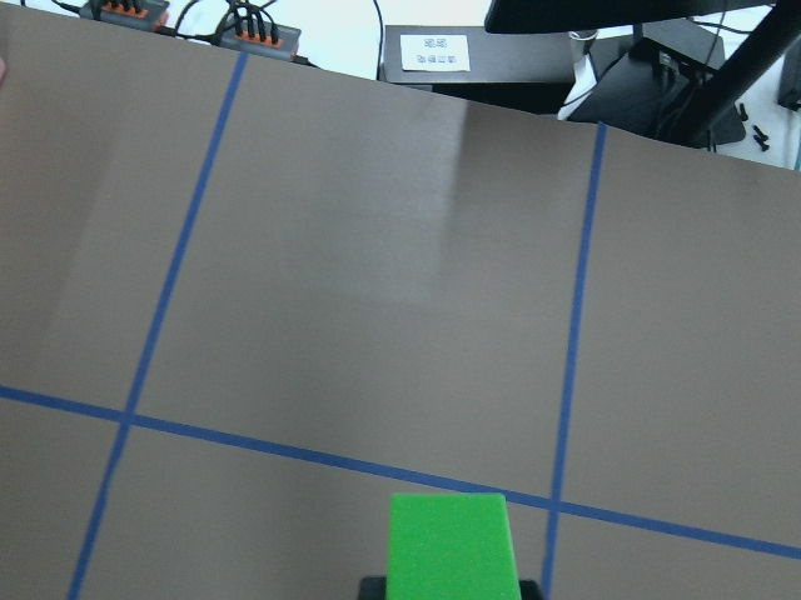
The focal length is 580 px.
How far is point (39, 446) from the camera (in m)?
0.518
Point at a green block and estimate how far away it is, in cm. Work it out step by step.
Pixel: (452, 553)
Edges: (389, 546), (512, 546)
Size in pixels = 512 − 389 = 123 px
Physical size ≈ 3.2 cm
Distance from the camera = focal length × physical size ÷ size in pixels = 580 × 3.2 ÷ 123 = 15.1 cm
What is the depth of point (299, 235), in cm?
58.4
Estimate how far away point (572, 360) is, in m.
0.571
